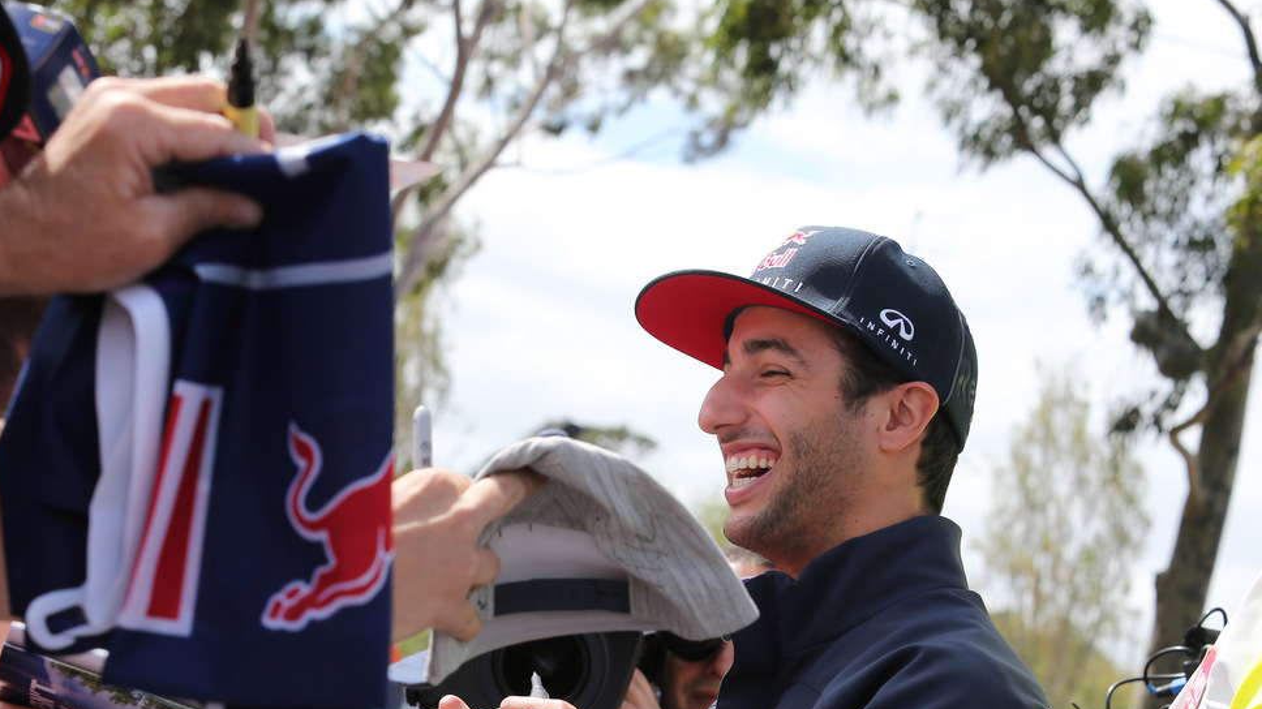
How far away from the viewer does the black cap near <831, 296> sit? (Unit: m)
1.50 m
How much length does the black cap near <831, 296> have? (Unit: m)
0.26 m
